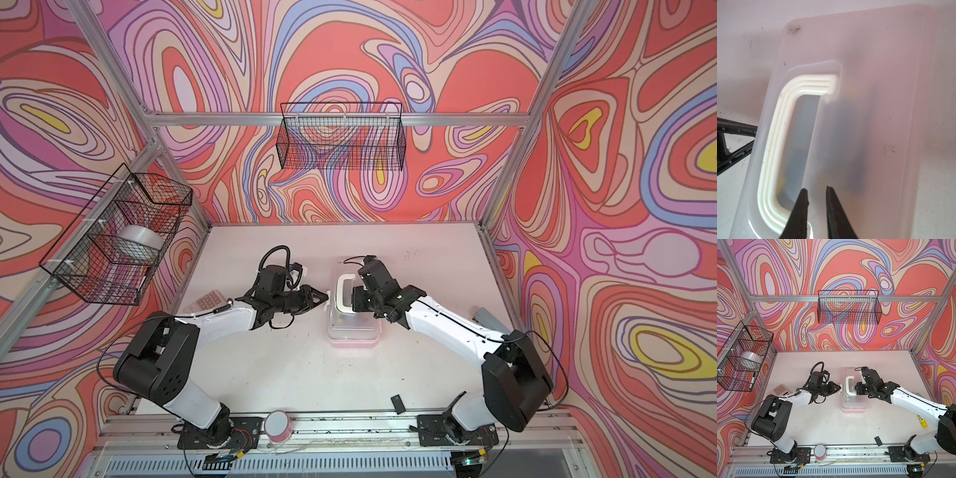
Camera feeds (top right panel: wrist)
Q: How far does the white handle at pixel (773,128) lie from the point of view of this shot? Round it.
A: It's about 12cm away.
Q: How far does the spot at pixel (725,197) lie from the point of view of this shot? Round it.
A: It's about 27cm away.
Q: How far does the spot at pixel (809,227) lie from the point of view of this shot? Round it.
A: It's about 10cm away.
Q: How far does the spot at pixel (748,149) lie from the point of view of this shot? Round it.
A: It's about 15cm away.
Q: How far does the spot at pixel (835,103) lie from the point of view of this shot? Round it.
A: It's about 11cm away.
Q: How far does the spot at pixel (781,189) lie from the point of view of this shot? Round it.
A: It's about 11cm away.
